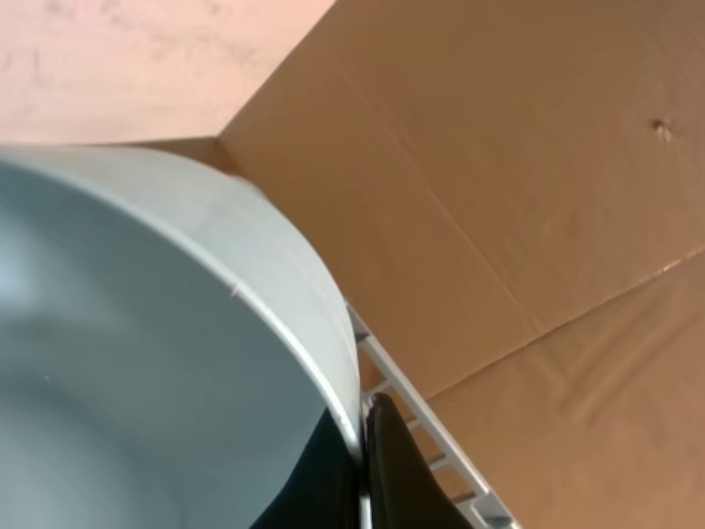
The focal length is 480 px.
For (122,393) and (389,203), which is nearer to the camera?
(122,393)

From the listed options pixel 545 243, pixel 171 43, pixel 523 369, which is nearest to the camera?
pixel 171 43

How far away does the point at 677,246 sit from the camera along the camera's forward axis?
43.2cm

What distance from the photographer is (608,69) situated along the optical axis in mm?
411

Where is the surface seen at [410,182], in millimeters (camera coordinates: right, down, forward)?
(62, -87, 510)

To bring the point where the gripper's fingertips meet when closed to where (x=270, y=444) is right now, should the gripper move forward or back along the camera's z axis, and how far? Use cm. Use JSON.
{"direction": "forward", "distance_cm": 4.5}

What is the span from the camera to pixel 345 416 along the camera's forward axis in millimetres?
77

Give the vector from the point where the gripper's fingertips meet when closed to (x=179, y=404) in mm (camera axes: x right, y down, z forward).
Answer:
(-49, 6, 42)

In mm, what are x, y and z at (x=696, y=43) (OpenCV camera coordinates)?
(280, -180, 384)

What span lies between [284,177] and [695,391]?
486 millimetres

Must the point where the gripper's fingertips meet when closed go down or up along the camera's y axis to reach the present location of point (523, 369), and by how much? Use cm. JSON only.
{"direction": "down", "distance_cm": 8.0}

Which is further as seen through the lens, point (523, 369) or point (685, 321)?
point (523, 369)

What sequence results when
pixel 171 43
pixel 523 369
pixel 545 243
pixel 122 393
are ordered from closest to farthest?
pixel 122 393 < pixel 171 43 < pixel 545 243 < pixel 523 369

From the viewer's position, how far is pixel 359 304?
57.4cm

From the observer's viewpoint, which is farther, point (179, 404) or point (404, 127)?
point (404, 127)

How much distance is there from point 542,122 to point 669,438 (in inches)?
13.62

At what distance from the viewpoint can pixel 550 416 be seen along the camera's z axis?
525 mm

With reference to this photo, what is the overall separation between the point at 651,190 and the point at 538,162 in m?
0.101

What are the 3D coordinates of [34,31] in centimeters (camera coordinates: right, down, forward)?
(-19.0, -13.9, 28.1)

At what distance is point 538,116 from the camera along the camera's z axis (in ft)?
1.455

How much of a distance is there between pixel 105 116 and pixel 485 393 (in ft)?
1.565

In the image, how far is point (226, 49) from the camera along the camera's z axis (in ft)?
1.428

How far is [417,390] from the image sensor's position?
57.6 centimetres

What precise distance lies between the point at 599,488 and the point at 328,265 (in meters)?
0.395

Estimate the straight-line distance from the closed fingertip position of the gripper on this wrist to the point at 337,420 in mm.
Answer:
16

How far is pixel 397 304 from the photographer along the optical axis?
55.6cm

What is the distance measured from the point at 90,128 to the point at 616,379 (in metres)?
0.557
